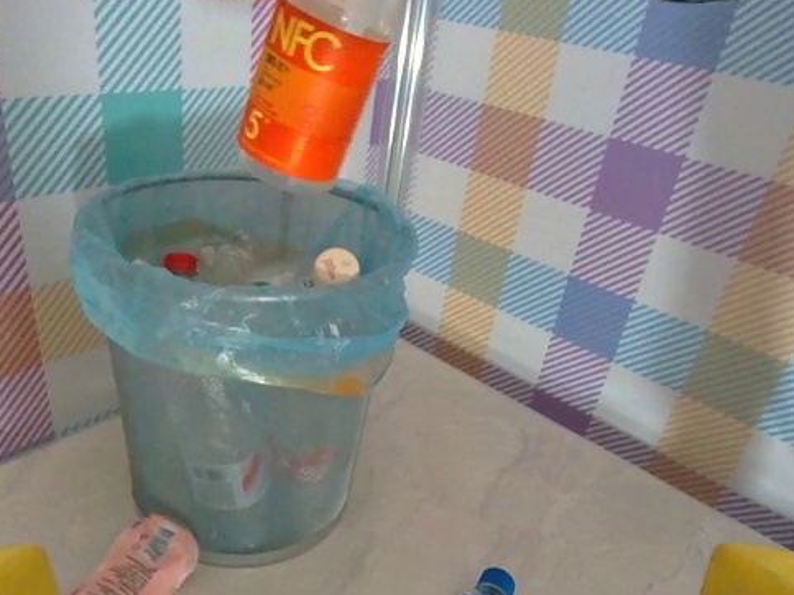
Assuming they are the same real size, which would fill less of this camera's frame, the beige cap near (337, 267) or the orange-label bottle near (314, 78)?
the beige cap
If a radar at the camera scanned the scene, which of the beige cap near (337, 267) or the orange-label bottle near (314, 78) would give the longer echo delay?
the beige cap
